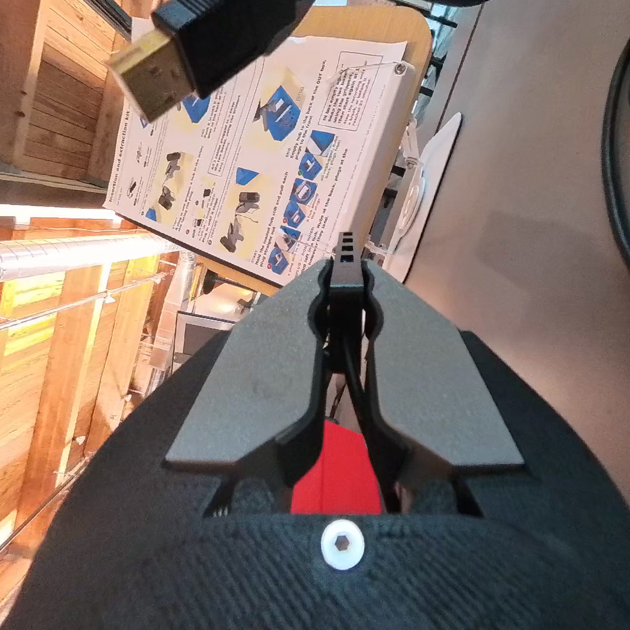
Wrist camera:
<question>Please tell me the depth of the spot at pixel (16, 184) as seen from the camera. Answer in feet. Roughly is fine. Leave out the unit.</question>
<answer>8</answer>
<question>which one closer to camera, the hub near (345, 266) or the spot at pixel (464, 59)?</question>
<answer>hub near (345, 266)</answer>
<question>Is the spot at pixel (427, 452) nearer to the point the photo was taken from than the spot at pixel (7, 357)? Yes or no?</question>
<answer>yes</answer>
<question>what is distance of the spot at pixel (14, 459) to the camera
Answer in feet. Roughly is fine. Leave out the unit.</question>
<answer>15</answer>
